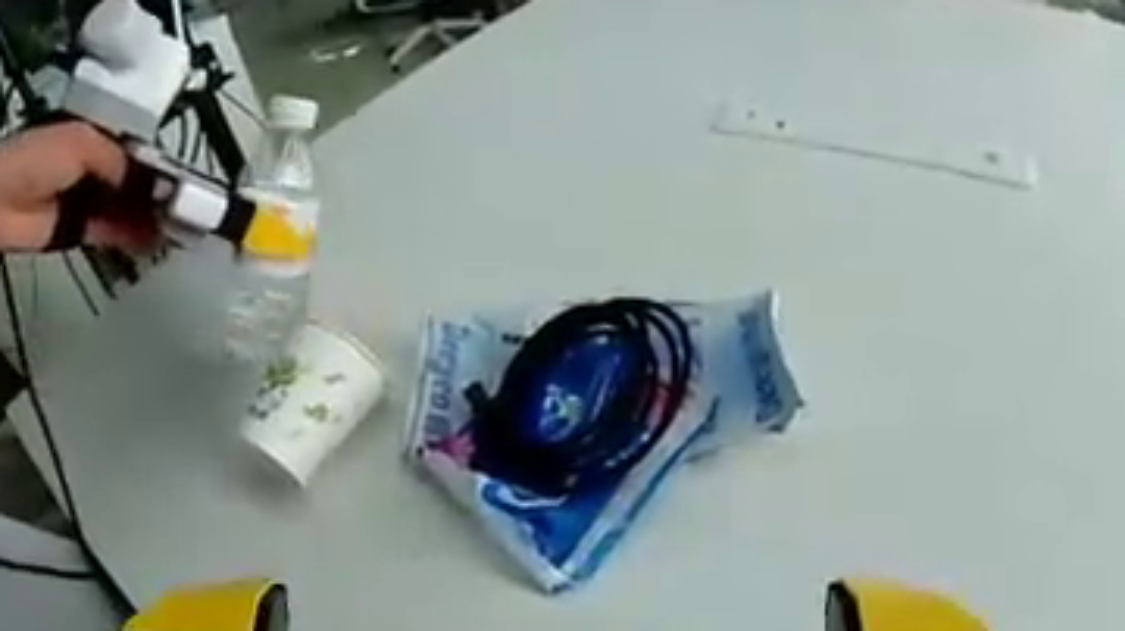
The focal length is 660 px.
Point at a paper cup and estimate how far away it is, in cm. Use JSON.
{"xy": [329, 379], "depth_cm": 34.5}
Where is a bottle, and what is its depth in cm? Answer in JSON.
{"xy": [273, 285], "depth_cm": 37.5}
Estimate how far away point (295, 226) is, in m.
0.378
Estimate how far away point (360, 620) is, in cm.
28.1
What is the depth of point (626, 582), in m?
0.274
